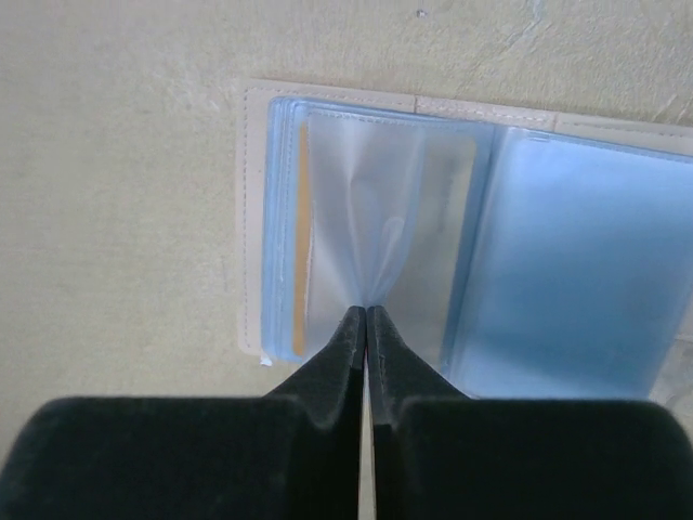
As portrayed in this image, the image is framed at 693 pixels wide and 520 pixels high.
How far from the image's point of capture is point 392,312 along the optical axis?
0.549ft

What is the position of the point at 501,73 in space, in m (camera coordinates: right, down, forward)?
(0.047, -0.057, 0.141)

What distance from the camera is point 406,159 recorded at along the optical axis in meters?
0.149

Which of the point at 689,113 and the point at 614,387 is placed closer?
the point at 689,113

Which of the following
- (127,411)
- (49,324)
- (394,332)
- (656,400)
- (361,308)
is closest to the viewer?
(127,411)

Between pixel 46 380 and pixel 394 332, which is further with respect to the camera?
pixel 46 380

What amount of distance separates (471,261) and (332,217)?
0.049m

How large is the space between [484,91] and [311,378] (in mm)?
105

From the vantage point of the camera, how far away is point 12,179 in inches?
7.53

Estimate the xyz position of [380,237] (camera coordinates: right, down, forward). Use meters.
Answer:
(0.011, -0.007, 0.152)

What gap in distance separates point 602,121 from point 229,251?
0.444 ft

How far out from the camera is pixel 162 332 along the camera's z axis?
7.90 inches

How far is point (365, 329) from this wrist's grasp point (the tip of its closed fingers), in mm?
28

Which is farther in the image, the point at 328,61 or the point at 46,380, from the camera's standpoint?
the point at 46,380

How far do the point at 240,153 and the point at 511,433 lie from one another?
0.499 ft

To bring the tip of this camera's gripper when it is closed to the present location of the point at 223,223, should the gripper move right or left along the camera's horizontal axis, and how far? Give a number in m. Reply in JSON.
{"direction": "left", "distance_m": 0.052}

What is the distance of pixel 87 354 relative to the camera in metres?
0.214

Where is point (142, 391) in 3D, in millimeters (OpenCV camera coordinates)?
(-92, 59, 214)

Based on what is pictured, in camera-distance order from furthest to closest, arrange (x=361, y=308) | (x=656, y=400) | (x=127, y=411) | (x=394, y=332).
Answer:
(x=656, y=400)
(x=361, y=308)
(x=394, y=332)
(x=127, y=411)

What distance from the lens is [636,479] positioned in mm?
29

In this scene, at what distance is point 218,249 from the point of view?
18.2 cm

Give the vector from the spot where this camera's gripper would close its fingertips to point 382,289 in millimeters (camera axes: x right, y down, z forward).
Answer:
(6, -8, 6)

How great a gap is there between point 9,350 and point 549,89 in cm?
25.1

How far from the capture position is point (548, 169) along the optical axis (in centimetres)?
14.4

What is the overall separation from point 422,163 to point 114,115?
0.367 ft

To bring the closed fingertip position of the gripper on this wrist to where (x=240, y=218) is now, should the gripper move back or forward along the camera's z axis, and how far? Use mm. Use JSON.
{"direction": "forward", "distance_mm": 27}

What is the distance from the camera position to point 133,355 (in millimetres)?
208
